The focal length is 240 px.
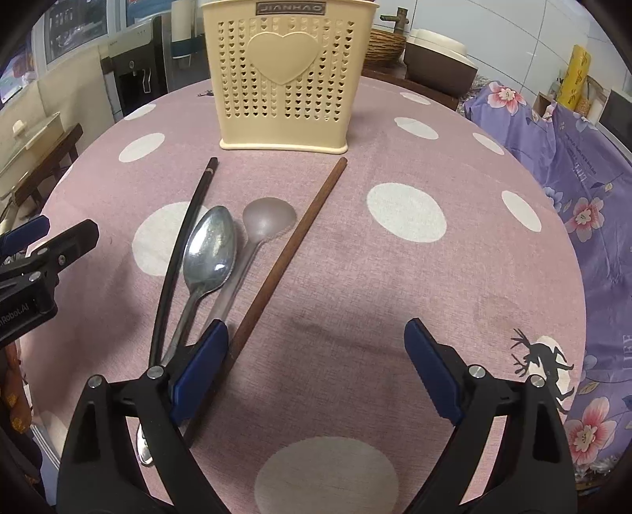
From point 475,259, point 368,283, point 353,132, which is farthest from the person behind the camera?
point 353,132

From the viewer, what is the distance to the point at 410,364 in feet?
0.385

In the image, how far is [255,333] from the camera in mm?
122

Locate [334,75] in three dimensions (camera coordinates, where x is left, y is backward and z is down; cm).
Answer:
(-1.5, -16.3, -15.0)

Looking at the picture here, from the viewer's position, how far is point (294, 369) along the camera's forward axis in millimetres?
113

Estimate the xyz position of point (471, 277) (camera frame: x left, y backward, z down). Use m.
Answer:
(-0.115, -0.155, 0.017)

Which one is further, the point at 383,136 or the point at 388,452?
the point at 383,136

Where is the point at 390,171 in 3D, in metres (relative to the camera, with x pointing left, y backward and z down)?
(-0.072, -0.219, -0.081)

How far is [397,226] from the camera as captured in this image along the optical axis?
17.6 cm

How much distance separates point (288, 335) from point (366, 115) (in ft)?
1.027

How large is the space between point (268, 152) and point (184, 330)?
0.180 meters

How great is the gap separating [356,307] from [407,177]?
0.484 ft

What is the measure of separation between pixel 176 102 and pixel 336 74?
1.115 ft

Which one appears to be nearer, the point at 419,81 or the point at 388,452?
the point at 388,452

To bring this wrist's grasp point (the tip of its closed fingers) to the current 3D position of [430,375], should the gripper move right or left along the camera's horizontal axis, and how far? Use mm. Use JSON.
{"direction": "right", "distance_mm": 45}

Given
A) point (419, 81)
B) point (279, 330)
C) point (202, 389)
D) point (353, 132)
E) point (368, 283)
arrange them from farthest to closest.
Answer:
point (419, 81) > point (353, 132) > point (368, 283) > point (279, 330) > point (202, 389)

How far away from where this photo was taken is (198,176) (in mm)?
195

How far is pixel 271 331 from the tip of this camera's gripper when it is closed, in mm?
26

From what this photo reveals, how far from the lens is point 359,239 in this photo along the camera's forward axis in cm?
16.6

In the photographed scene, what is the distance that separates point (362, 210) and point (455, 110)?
0.677 meters

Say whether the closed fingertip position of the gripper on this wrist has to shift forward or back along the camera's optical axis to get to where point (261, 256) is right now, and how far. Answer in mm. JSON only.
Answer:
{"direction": "forward", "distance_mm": 21}

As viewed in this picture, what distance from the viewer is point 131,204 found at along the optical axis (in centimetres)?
17.0

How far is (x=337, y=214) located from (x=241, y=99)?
0.455ft

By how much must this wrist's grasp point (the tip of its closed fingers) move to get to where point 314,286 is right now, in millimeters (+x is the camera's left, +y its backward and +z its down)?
(2, -12, -18)

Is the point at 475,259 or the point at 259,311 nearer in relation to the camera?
the point at 259,311

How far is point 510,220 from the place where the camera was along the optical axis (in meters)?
0.203

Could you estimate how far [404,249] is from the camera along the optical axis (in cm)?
16.4
